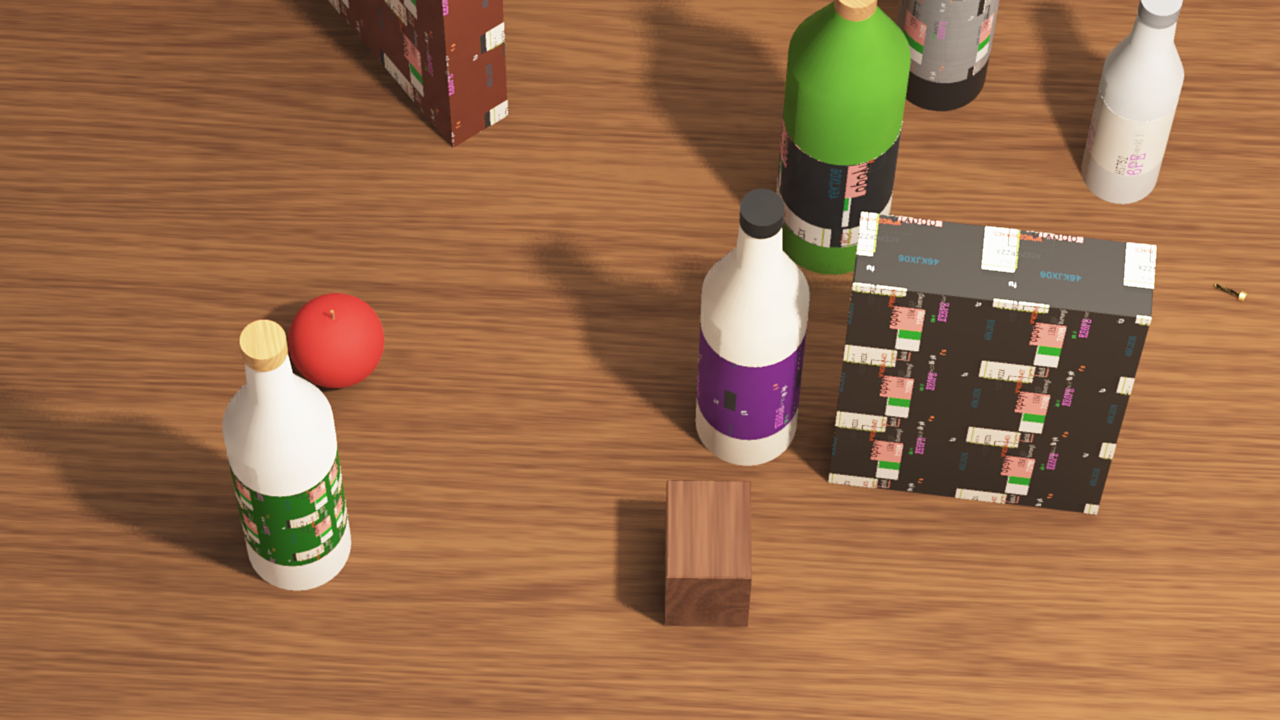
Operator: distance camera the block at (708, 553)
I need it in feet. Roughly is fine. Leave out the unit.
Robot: 8
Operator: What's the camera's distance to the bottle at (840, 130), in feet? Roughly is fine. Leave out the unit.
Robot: 8
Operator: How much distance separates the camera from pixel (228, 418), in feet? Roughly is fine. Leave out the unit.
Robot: 8
